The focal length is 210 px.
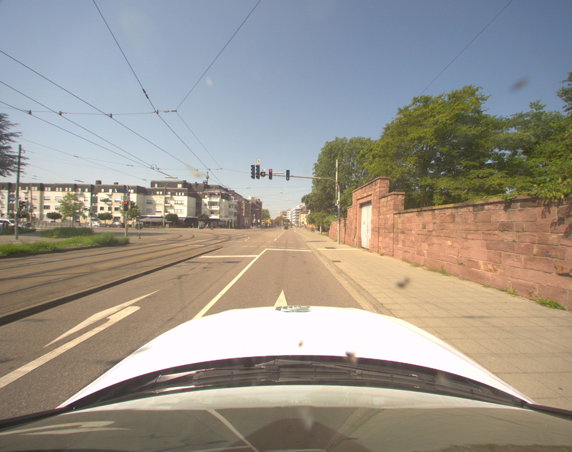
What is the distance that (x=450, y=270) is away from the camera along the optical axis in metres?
6.02

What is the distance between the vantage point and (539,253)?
3850 mm

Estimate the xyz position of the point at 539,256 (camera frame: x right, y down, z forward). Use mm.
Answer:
(4498, 557, 3854)

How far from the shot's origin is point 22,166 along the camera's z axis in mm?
27015

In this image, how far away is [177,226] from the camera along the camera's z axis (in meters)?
63.5

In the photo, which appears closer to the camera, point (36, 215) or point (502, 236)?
point (502, 236)

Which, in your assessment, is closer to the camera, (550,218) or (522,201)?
(550,218)

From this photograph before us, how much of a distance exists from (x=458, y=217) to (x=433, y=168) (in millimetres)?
10911

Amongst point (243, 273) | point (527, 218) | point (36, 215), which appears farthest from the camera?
point (36, 215)

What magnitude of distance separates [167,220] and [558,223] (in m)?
71.9

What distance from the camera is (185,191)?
223ft

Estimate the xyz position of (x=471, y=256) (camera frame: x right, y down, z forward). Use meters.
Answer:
(4.51, 0.79, 5.32)

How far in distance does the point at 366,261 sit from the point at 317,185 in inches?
776

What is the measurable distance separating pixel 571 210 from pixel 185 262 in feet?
34.3

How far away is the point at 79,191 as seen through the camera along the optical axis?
2554 inches

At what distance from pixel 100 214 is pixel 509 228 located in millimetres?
81380

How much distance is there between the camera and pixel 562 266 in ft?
11.5

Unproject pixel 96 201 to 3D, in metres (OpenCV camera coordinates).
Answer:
(-58.50, -7.02, 64.64)

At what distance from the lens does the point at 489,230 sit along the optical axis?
4844 mm

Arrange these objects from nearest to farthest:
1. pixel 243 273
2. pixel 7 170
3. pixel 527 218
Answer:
pixel 527 218
pixel 243 273
pixel 7 170

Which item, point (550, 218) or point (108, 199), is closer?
point (550, 218)

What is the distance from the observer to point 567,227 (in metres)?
3.46

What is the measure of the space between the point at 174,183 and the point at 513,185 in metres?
78.8
